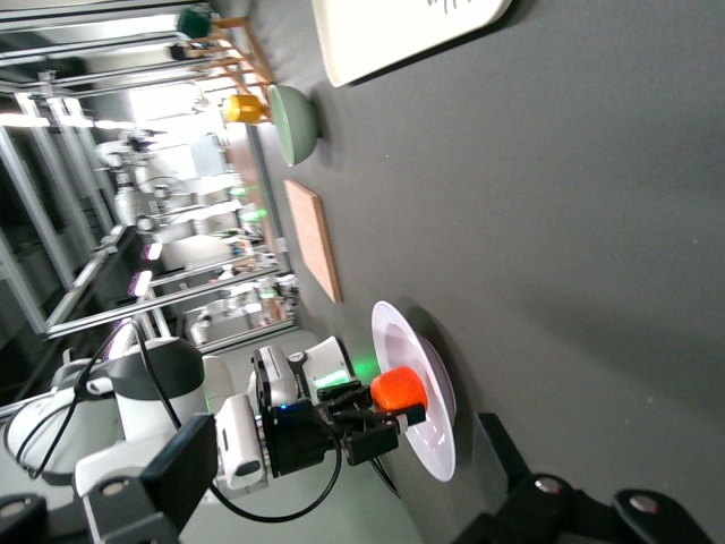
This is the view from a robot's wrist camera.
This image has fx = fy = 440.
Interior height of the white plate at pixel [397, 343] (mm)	24
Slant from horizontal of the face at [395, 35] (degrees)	1
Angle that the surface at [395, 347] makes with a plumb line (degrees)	65
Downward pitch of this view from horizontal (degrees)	14
